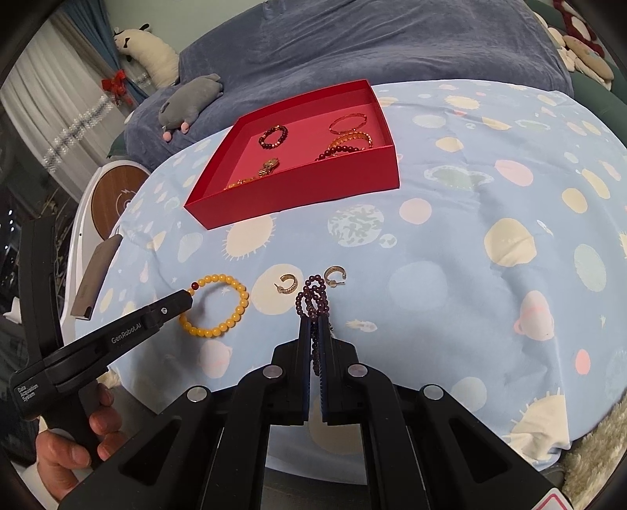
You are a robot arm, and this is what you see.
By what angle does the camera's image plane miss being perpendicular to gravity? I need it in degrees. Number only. 40
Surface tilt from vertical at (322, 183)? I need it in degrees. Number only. 2
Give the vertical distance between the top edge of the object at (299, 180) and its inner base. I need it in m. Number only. 0.046
